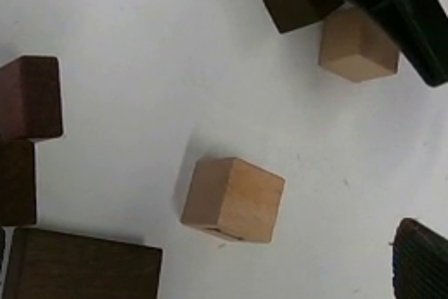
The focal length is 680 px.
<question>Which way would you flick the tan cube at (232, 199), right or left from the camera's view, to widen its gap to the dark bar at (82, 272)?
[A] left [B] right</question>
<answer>B</answer>
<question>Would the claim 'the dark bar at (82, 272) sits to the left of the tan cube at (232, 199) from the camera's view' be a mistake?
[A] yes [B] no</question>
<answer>B</answer>
